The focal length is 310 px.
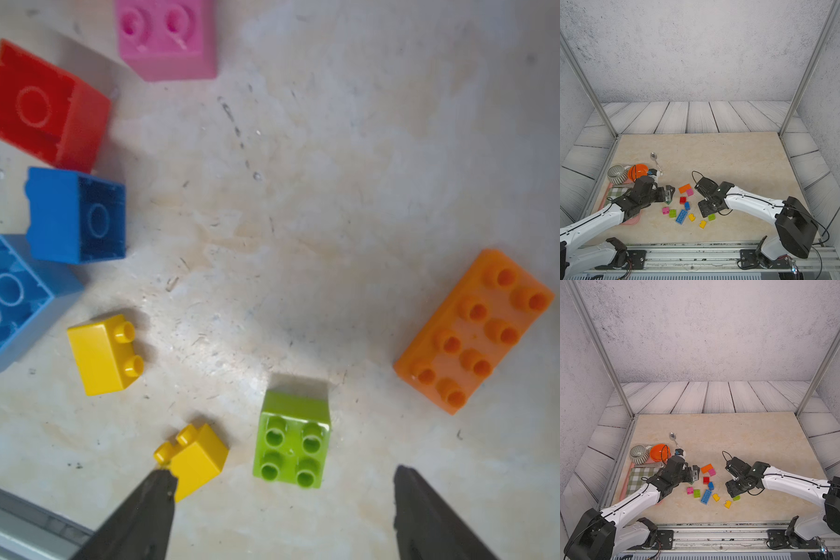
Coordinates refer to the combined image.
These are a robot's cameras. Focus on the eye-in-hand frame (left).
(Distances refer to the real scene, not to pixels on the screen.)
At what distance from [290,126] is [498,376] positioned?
140mm

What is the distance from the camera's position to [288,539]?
0.164 m

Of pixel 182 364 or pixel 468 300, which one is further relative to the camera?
pixel 182 364

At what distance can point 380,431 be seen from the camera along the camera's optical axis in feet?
0.493

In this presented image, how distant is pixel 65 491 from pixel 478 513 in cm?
22.2

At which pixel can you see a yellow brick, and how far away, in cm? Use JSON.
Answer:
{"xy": [193, 459], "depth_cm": 14.5}

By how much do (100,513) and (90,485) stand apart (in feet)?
0.056

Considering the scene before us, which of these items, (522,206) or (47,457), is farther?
(47,457)

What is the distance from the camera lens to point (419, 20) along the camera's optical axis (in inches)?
4.93

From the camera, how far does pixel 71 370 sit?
0.161 m

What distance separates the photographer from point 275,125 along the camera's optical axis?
13.5cm

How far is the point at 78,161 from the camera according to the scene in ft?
0.429

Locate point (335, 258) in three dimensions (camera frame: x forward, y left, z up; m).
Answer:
(0.140, -0.025, 0.008)

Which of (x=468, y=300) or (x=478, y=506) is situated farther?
(x=478, y=506)

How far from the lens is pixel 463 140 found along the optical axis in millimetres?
130

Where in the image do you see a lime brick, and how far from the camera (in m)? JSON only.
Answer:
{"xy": [291, 439], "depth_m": 0.133}

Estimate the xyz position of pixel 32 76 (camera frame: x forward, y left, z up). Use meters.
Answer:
(0.123, 0.092, 0.071)

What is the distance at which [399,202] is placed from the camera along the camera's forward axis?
135 millimetres

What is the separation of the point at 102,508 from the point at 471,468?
198 mm
